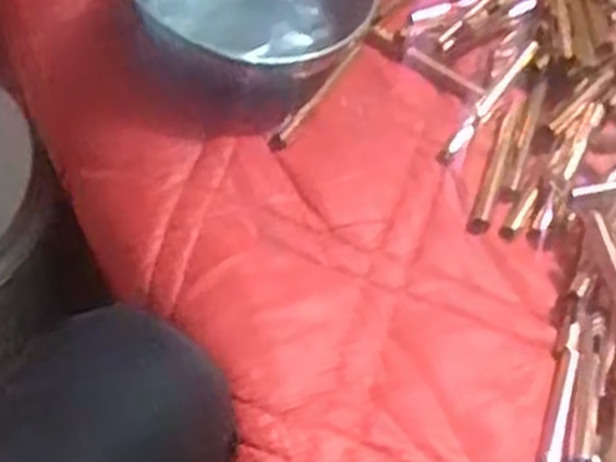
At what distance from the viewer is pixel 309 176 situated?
494 millimetres

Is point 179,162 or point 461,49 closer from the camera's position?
point 179,162

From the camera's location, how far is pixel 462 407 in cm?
42.8

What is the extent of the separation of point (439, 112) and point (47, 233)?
290 mm

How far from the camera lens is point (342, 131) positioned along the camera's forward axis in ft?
1.691

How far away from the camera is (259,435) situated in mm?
406

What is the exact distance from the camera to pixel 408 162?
20.07 inches

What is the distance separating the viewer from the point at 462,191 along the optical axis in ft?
1.649

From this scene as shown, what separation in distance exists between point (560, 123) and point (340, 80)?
12.3 cm

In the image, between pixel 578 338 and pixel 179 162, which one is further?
pixel 179 162

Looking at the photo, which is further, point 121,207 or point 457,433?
point 121,207

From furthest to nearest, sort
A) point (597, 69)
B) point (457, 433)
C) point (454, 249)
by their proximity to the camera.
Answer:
point (597, 69) → point (454, 249) → point (457, 433)

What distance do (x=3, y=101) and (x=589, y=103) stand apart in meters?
0.534

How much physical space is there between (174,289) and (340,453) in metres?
0.114

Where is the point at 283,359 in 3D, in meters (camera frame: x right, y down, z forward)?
(-0.011, 0.059, 0.426)

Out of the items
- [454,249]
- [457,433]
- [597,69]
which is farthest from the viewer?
[597,69]

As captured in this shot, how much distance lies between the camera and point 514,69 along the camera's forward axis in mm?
544

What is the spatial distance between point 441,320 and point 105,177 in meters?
0.195

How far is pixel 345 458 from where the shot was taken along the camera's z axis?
0.404 meters

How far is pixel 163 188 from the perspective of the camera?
49.1 cm

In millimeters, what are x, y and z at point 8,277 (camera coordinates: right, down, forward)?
(-220, 34, 682)

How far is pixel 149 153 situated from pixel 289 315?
128 millimetres

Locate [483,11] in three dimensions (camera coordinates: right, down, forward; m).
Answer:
(0.101, -0.126, 0.565)
